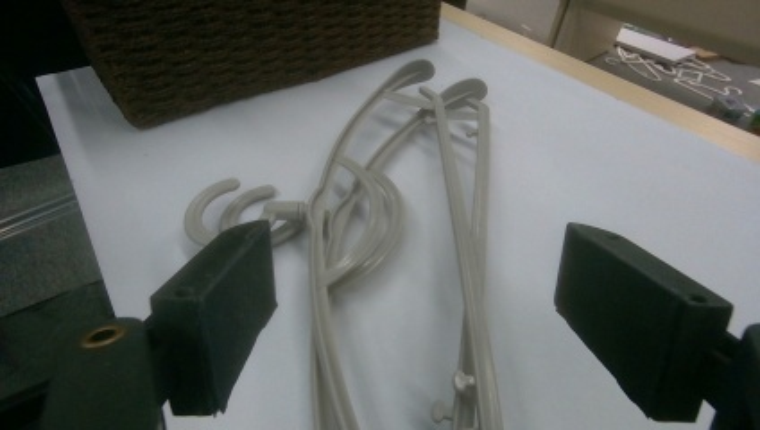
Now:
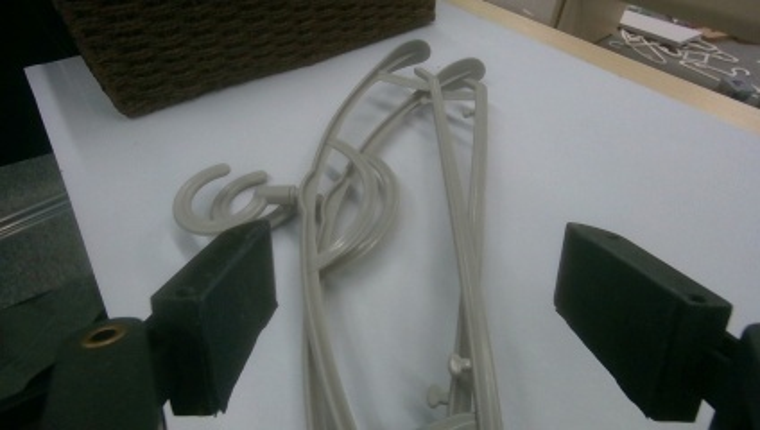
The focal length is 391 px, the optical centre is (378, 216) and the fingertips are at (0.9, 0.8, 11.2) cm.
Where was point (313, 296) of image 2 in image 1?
[321, 312]
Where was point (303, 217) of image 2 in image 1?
[312, 233]
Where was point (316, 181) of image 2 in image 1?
[324, 198]
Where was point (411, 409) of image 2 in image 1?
[416, 423]
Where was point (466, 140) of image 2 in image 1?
[469, 159]
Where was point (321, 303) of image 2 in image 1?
[329, 319]
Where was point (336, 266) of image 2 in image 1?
[343, 282]
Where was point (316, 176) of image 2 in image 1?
[324, 192]
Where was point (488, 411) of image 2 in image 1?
[491, 426]
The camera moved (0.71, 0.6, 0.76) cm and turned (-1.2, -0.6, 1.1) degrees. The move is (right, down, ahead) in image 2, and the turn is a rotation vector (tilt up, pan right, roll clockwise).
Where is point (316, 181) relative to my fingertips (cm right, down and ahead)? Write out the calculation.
Match in image 1: (324, 198)
Lens distortion: small
Corrected for the turn = (324, 198) rotated by (1.2, 0.6, -1.1) degrees = (328, 191)
Parallax in x = 328 - 316 = 12 px
Pixels from centre = 328 - 378 = -50 px
Depth = (focal length × move right - pixels from centre × move ahead) / parallax = (391 × 0.71 - (-50) × 0.76) / 12 = (277.61 - (-38)) / 12 = 315.61 / 12 = 26.3 cm
Right of the camera = (x - centre x) × depth / focal length = (316 - 378) × 26.3 / 391 = -4.2 cm
Down from the camera = (y - centre y) × depth / focal length = (181 - 216) × 26.3 / 391 = -2.4 cm
From the fingertips = (right, down, depth) - fingertips = (-4.2, -2.4, 26.3) - (0.9, 0.8, 11.2) = (-5.1, -3.2, 15.1) cm
If I closed now, would that point be between the fingertips? no
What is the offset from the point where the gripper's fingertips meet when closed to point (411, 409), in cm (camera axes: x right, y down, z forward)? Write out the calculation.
Match in image 1: (416, 423)
Lens distortion: small
Corrected for the turn = (416, 423) rotated by (1.2, 0.6, -1.1) degrees = (424, 412)
Parallax in x = 424 - 411 = 13 px
Pixels from centre = 424 - 378 = 46 px
Depth = (focal length × move right - pixels from centre × move ahead) / parallax = (391 × 0.71 - 46 × 0.76) / 13 = (277.61 - 34.96) / 13 = 242.65 / 13 = 18.7 cm
Right of the camera = (x - centre x) × depth / focal length = (411 - 378) × 18.7 / 391 = 1.6 cm
Down from the camera = (y - centre y) × depth / focal length = (409 - 216) × 18.7 / 391 = 9.2 cm
From the fingertips = (right, down, depth) - fingertips = (1.6, 9.2, 18.7) - (0.9, 0.8, 11.2) = (0.7, 8.4, 7.5) cm
If I closed now, would that point be between the fingertips? no
